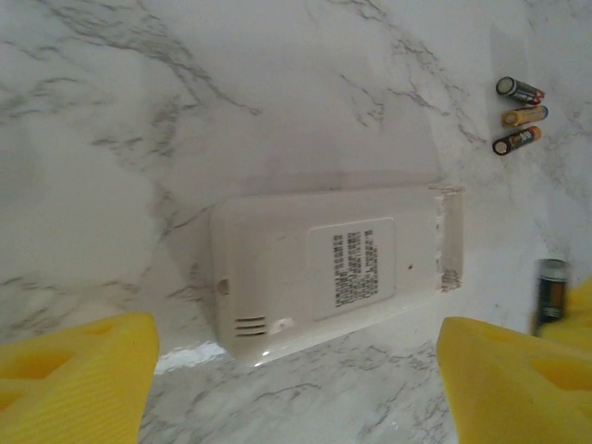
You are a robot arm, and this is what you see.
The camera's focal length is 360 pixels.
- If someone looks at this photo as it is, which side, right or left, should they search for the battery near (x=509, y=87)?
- right
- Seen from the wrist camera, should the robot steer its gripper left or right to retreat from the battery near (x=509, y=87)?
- left
